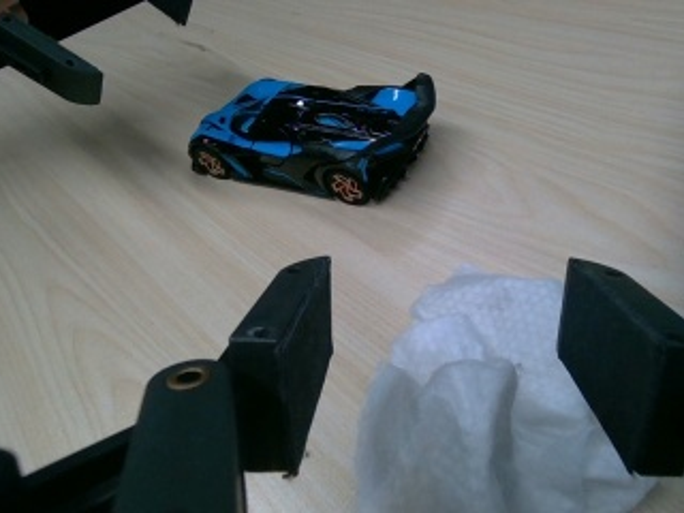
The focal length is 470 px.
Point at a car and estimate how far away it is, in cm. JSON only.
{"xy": [315, 140], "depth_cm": 22.7}
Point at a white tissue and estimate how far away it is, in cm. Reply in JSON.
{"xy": [482, 439], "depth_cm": 9.4}
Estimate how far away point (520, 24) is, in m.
0.323
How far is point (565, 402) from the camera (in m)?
0.140
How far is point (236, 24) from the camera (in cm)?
42.2
